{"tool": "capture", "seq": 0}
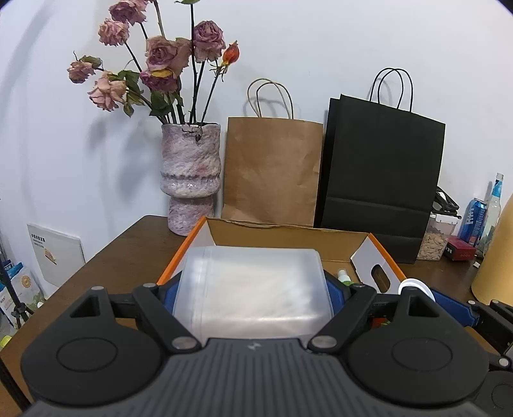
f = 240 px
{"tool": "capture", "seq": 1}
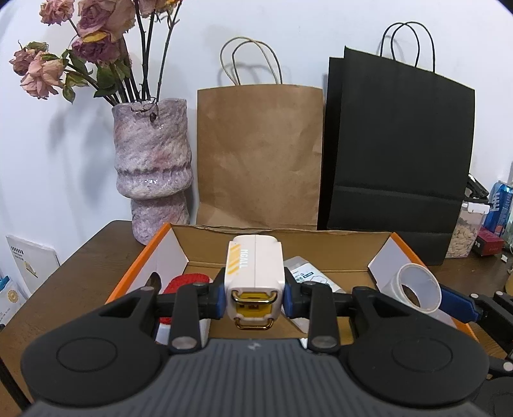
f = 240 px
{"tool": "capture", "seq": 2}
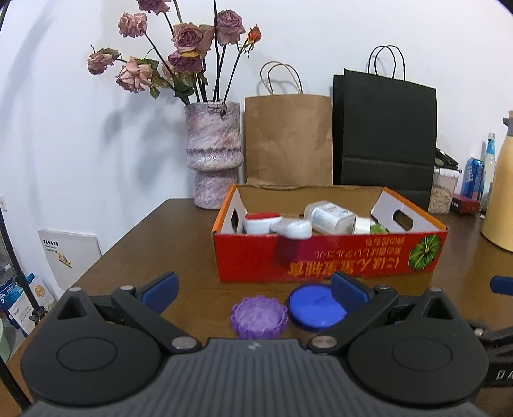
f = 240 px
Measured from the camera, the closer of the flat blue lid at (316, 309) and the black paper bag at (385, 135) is the flat blue lid.
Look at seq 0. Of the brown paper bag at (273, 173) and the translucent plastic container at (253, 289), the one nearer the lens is the translucent plastic container.
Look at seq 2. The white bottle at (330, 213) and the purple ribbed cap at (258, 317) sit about 24 centimeters from each other.
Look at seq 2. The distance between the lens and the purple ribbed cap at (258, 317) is 21 centimeters.
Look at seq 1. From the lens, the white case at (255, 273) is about 12 centimeters away.
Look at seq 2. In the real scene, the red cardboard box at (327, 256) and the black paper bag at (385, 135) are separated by 35 centimeters, point to point.
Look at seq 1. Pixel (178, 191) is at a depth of 35 centimeters.
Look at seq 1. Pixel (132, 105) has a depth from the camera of 27 centimeters.
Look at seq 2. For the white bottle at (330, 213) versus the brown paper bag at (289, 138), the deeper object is the brown paper bag.
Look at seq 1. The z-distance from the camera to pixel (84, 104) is 39 centimeters.
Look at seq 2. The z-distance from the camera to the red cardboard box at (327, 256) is 27 centimeters.
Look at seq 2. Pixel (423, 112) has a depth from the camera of 41 centimeters.
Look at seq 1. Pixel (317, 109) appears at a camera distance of 33 centimeters.
